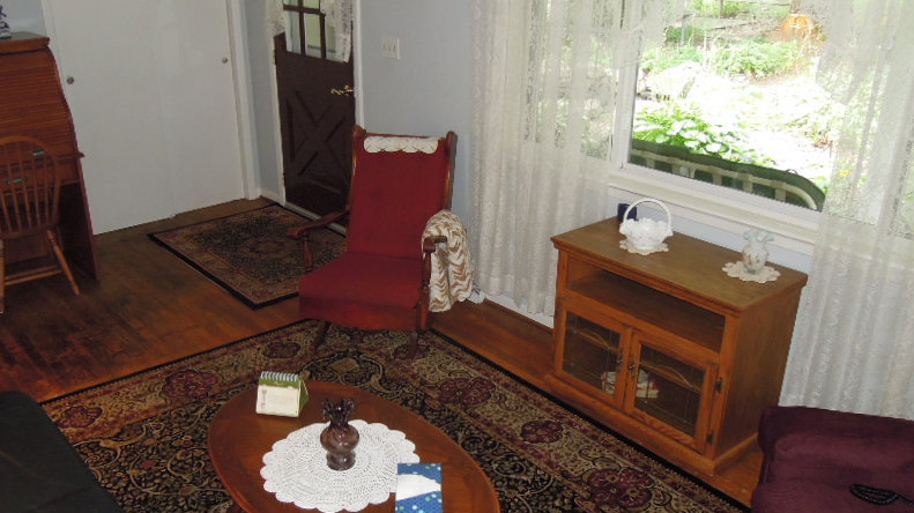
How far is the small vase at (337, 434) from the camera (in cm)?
247.0
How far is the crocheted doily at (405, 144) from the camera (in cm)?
366.1
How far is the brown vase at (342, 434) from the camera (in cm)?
247.0
